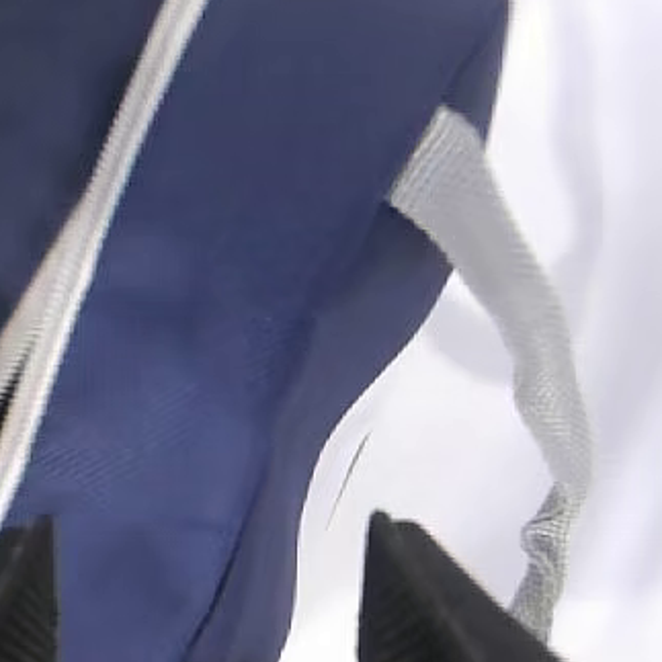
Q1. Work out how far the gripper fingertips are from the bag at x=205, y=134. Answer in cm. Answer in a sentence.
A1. The gap between the jaw tips and the bag at x=205, y=134 is about 9 cm.

